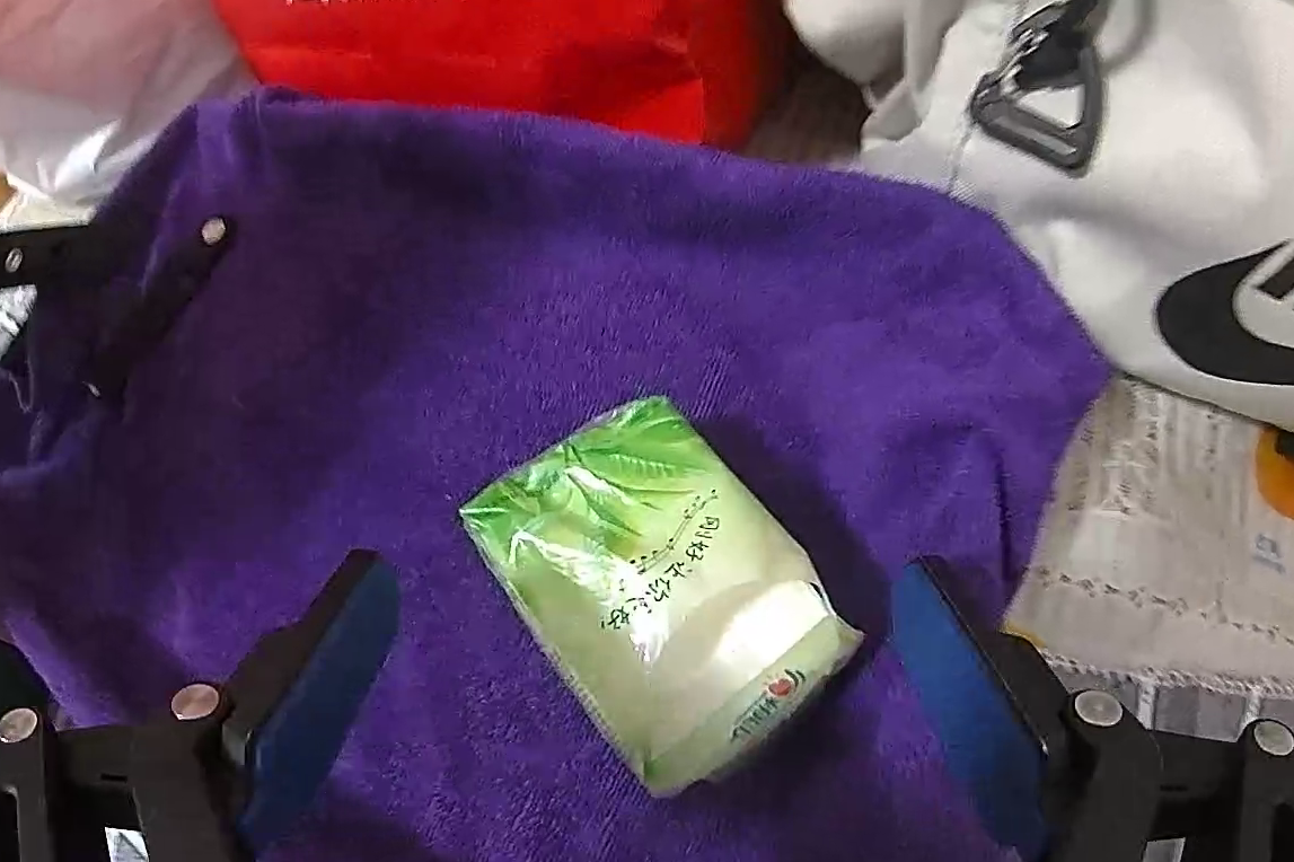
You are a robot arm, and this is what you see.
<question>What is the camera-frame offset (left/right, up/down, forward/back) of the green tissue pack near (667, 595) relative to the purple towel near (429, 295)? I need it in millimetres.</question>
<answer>Right by 73 mm, then down by 67 mm, then back by 85 mm.</answer>
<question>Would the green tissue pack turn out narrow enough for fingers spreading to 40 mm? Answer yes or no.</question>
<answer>No.</answer>
